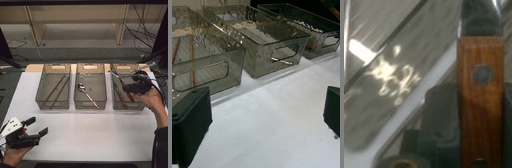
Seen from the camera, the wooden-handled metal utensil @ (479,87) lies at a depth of 0.083 m.
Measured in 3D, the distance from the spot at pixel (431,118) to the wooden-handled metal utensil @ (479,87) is 0.015 m.
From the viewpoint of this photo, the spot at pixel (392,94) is 0.226 m away.
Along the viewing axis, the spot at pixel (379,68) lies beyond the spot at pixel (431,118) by 0.117 m.
